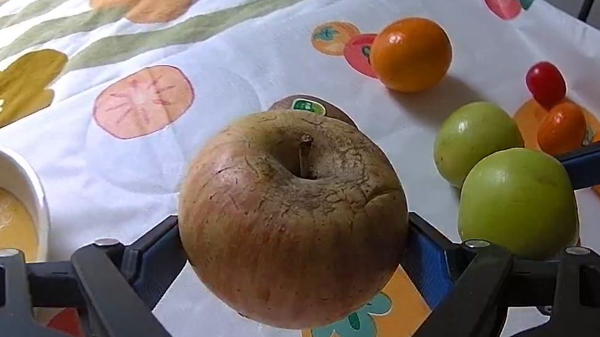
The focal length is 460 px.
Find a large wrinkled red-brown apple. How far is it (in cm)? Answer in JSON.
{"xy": [292, 212], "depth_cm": 11.6}
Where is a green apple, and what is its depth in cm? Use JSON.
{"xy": [517, 196], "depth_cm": 15.2}
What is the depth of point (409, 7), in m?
0.43
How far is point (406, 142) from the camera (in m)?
0.31
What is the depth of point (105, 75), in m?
0.65
